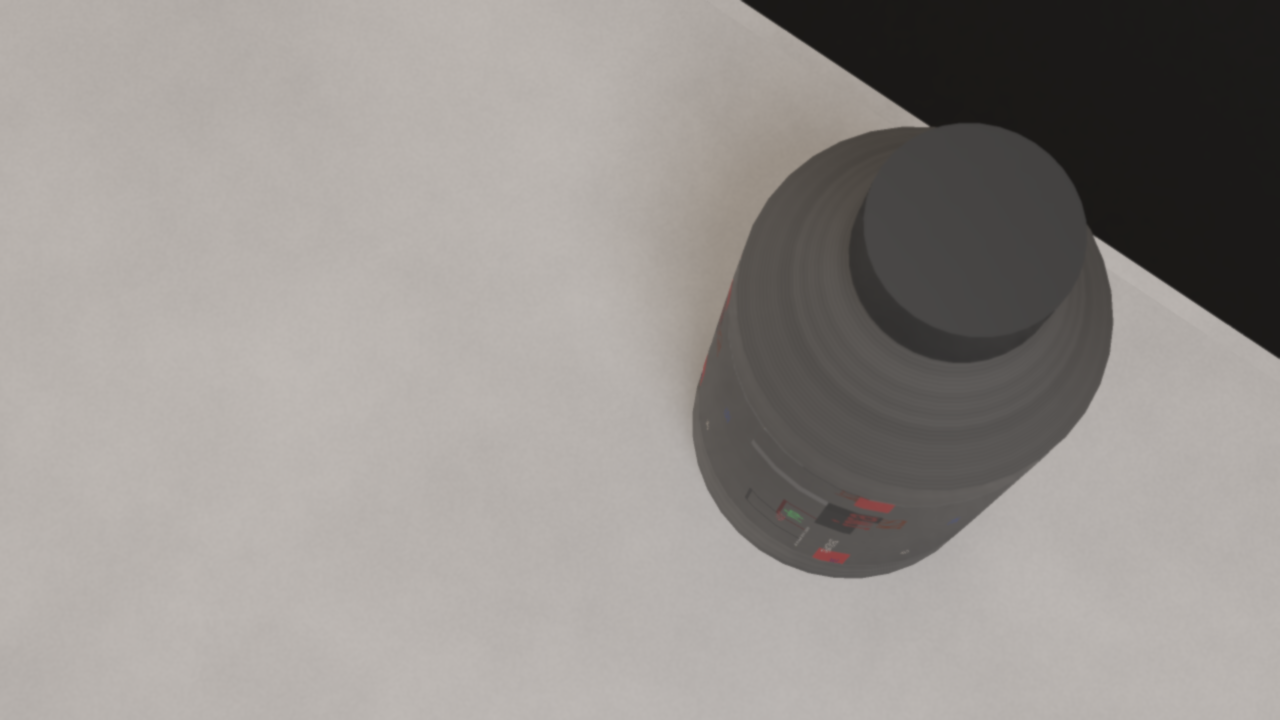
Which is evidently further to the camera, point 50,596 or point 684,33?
point 684,33

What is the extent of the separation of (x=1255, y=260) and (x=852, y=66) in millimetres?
336

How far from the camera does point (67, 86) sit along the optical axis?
0.396m

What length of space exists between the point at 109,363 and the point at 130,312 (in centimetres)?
1.0

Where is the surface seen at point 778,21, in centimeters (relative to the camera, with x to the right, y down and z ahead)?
(10.1, -24.6, 151.7)

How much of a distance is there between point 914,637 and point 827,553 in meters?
0.031

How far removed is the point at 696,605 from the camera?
14.86 inches

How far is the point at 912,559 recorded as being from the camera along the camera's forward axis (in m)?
0.372

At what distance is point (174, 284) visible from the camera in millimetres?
388

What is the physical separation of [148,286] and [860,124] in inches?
5.45

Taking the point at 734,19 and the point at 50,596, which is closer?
the point at 50,596

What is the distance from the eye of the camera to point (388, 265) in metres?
0.391

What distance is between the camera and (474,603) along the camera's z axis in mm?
375

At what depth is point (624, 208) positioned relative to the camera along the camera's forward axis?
0.397 meters

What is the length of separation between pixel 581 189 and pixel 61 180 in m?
0.098

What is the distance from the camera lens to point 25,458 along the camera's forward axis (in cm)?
37.7

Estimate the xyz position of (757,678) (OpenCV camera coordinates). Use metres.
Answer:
(0.021, 0.057, 0.375)

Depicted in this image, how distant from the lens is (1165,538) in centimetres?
38.6

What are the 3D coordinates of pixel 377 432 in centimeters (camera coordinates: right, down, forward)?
(-4.8, 1.3, 38.2)

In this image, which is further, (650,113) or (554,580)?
(650,113)

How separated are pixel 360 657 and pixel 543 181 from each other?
96 millimetres
